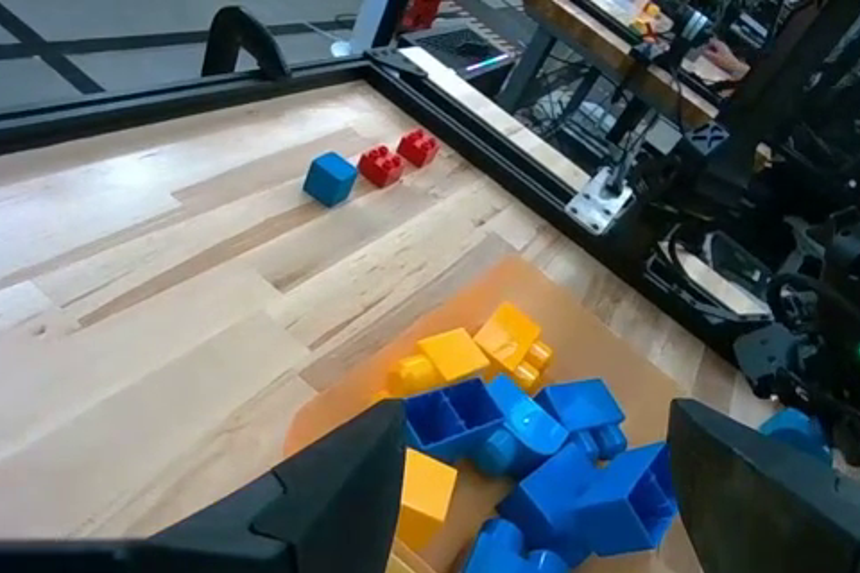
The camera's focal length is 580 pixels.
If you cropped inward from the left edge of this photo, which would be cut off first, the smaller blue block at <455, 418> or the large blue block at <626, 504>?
the smaller blue block

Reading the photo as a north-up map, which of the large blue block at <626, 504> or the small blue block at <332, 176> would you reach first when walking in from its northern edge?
the small blue block

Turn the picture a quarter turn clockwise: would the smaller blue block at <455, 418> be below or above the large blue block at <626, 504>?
above

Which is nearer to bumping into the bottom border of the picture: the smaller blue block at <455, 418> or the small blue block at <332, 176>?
the smaller blue block

